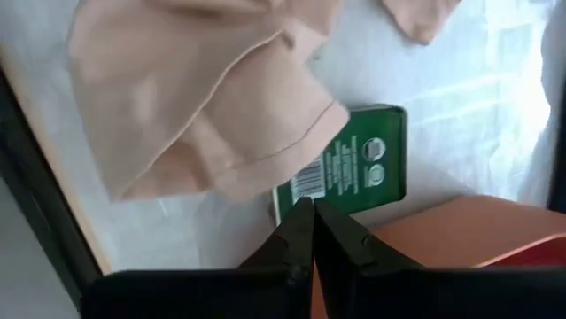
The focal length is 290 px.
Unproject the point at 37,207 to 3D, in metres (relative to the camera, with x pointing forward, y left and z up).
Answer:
(0.161, 0.138, -0.027)

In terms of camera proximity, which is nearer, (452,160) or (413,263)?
(413,263)

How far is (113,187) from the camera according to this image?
129 mm

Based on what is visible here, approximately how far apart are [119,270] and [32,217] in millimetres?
57

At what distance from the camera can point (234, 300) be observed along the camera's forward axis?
1.41 inches

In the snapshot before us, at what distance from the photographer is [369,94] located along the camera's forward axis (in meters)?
0.187

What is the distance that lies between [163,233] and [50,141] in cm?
7.9

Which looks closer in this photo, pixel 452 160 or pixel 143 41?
pixel 143 41

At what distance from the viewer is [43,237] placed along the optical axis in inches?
6.54

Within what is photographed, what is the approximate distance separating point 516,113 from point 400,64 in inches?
4.41

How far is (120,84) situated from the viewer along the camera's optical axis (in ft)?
0.390

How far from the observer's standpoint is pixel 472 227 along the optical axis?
18.3 cm

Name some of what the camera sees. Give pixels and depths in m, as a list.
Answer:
- green tin [354, 168]: 0.161 m

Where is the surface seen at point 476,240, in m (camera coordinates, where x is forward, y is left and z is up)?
(0.169, -0.115, -0.048)

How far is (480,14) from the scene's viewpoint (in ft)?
0.619

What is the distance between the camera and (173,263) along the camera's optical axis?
187mm

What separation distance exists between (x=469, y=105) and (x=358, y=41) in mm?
100

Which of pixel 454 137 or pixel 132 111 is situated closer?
pixel 132 111
